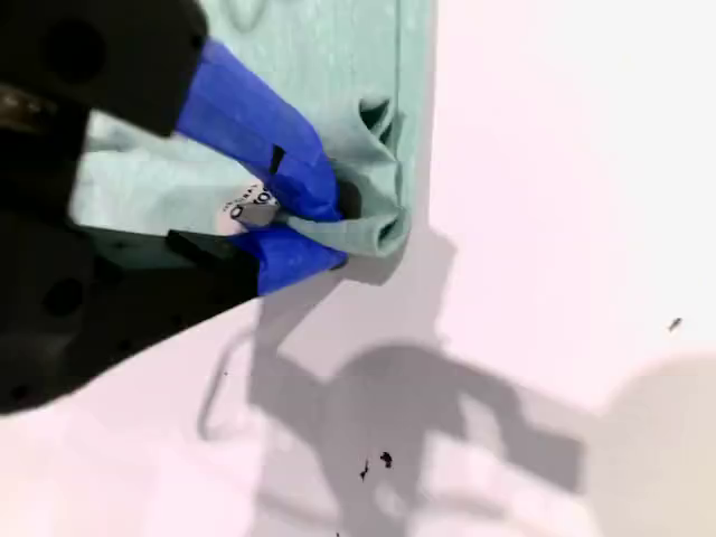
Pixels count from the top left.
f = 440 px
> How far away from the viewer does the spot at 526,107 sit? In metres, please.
0.077 m
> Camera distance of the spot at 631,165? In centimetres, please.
7.0 cm
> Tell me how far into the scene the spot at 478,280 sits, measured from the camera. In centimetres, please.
8.1 cm
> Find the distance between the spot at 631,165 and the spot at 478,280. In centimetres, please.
3.1 cm
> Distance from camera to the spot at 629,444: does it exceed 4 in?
no
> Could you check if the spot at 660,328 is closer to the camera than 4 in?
yes
